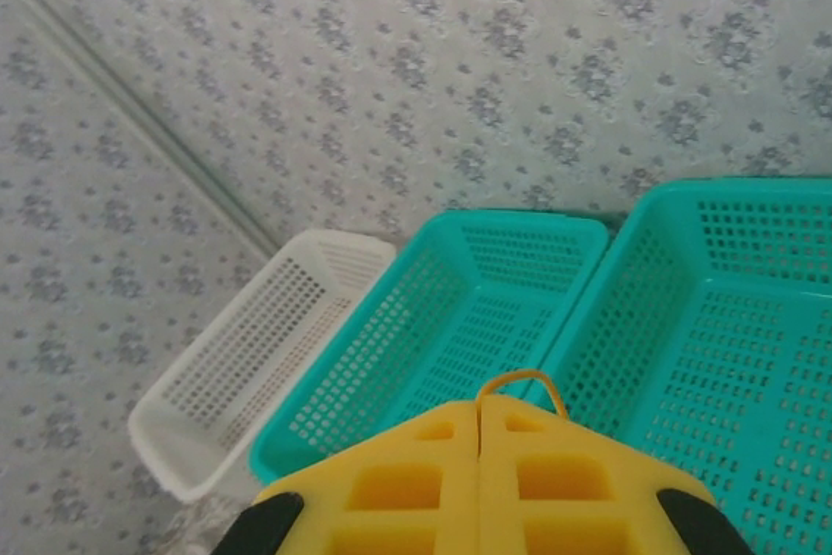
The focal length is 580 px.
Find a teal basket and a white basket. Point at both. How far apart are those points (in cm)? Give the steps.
Teal basket: at (749, 341), depth: about 49.6 cm
White basket: at (197, 422), depth: about 76.8 cm
Difference in the image plane: about 63.5 cm
Depth difference = 76.8 - 49.6 = 27.2 cm
Straight-line distance = sqrt(difference in the image plane^2 + depth difference^2) = sqrt(63.5^2 + 27.2^2) = 69.1 cm
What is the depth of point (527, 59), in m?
0.517
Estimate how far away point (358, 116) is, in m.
0.651
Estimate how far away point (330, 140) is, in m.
0.699
